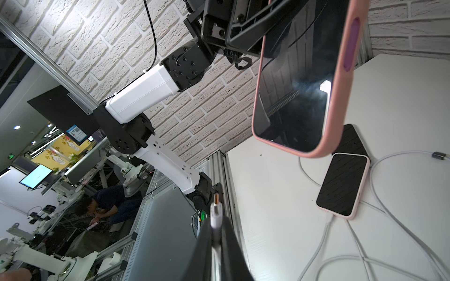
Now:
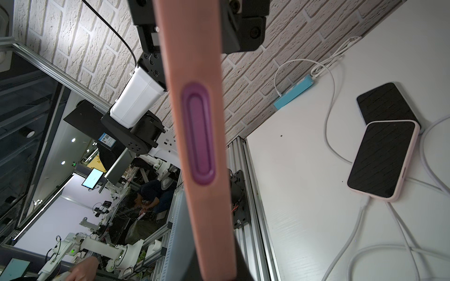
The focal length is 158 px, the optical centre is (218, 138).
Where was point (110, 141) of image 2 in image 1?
[80, 135]
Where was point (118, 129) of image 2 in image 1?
[110, 122]
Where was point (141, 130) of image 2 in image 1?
[132, 128]
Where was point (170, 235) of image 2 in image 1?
[133, 247]
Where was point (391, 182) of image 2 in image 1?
[349, 203]
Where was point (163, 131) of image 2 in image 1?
[153, 133]
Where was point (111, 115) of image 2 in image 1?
[107, 107]
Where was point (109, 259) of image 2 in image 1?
[50, 274]
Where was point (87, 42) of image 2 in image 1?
[79, 28]
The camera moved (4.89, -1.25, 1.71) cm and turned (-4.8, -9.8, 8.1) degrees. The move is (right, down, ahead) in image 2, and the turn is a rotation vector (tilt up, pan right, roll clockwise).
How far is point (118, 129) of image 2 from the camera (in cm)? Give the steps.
Match in image 1: (110, 122)
Lens distortion: small
With the camera's turn undone = (110, 122) rotated by (4.8, 9.8, -8.1) degrees = (143, 123)
Disparity in x = 143 - 118 = 25 px
Pixels from centre = 143 - 218 = -75 px
Depth = (focal length · move right - pixels from centre · move ahead) / disparity = (158 · 4.89 - (-75) · 1.71) / 25 = (772.62 - (-128.25)) / 25 = 900.87 / 25 = 36.0 cm
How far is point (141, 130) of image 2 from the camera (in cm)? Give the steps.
Match in image 1: (132, 128)
Lens distortion: small
With the camera's turn undone = (132, 128) rotated by (4.8, 9.8, -8.1) degrees = (163, 125)
Disparity in x = 163 - 141 = 22 px
Pixels from centre = 163 - 218 = -55 px
Depth = (focal length · move right - pixels from centre · move ahead) / disparity = (158 · 4.89 - (-55) · 1.71) / 22 = (772.62 - (-94.05)) / 22 = 866.67 / 22 = 39.4 cm
